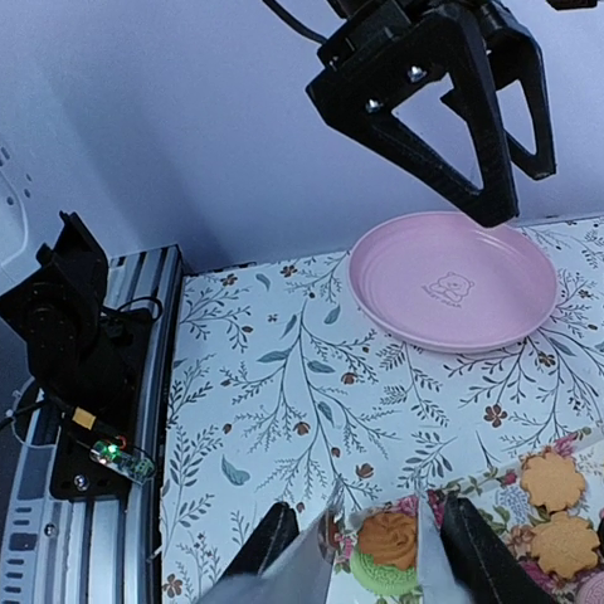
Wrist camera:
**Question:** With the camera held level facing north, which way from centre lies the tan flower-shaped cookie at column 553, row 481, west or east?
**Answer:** East

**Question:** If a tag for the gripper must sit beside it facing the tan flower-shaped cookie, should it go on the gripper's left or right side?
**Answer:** Right

